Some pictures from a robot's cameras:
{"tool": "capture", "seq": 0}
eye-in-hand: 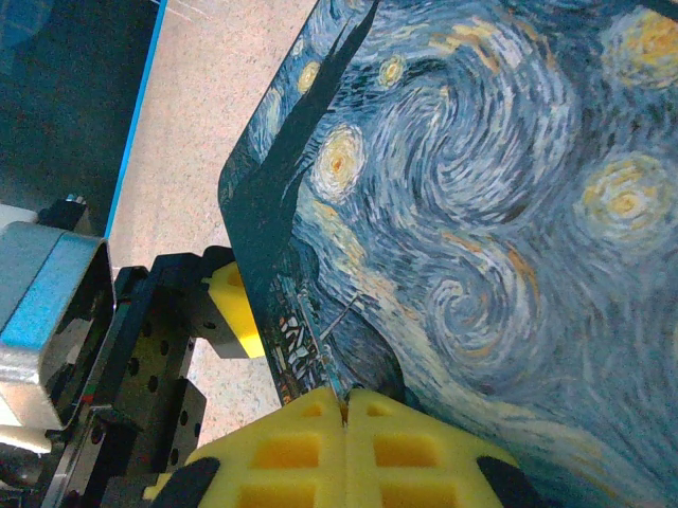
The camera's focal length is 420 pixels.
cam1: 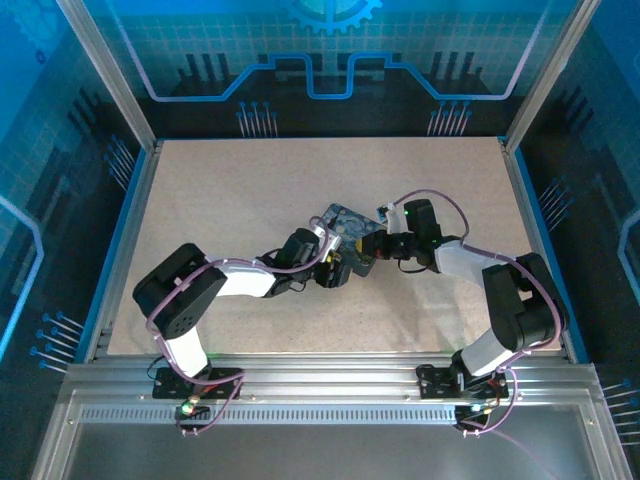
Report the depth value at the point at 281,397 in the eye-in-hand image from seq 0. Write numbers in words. Five inches.
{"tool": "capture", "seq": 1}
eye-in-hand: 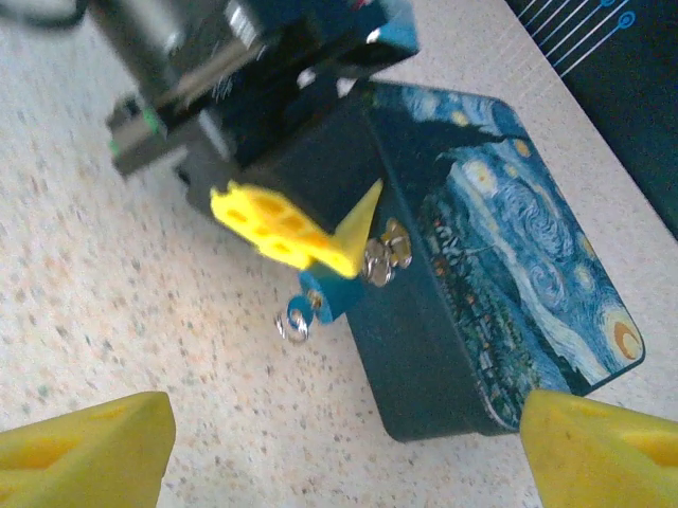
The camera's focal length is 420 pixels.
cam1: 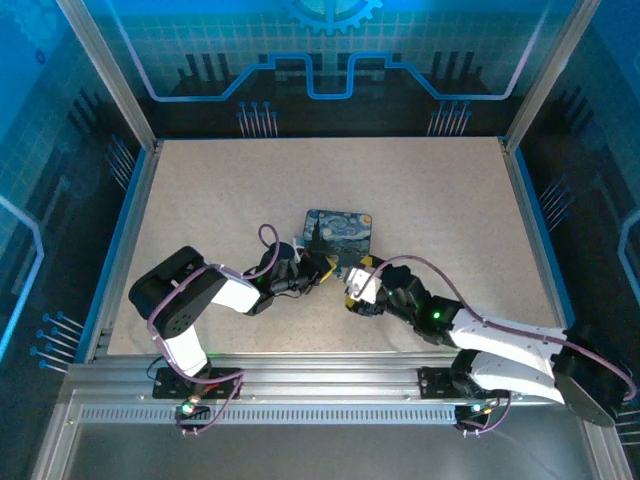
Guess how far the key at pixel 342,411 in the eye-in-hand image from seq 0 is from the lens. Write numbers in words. Three inches.
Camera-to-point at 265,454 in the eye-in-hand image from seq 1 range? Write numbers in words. Seven inches.
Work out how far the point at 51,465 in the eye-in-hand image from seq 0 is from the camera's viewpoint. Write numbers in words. Five inches.
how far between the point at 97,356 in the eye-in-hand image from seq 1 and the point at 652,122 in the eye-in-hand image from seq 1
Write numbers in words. Twenty-four inches.
